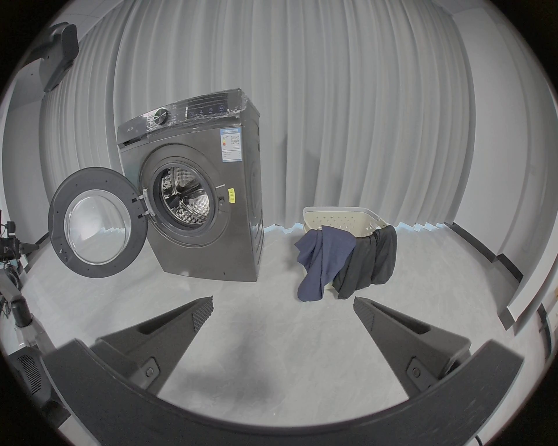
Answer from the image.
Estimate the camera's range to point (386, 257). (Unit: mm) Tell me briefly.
Depth: 550mm.
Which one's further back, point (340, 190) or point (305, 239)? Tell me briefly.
That's point (340, 190).
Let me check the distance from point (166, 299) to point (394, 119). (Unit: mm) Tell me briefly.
About 1844mm.
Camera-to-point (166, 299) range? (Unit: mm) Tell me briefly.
632mm or so.
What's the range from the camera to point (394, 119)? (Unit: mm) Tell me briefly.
It's 799mm away.
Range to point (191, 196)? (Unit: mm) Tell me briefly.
About 838mm.
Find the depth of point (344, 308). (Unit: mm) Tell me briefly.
The depth is 620mm.
